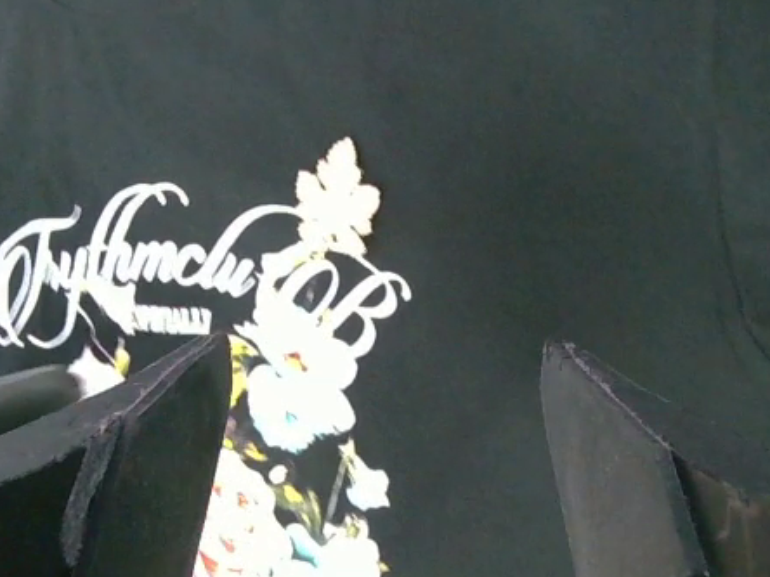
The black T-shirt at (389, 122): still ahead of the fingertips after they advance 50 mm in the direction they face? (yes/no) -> Yes.
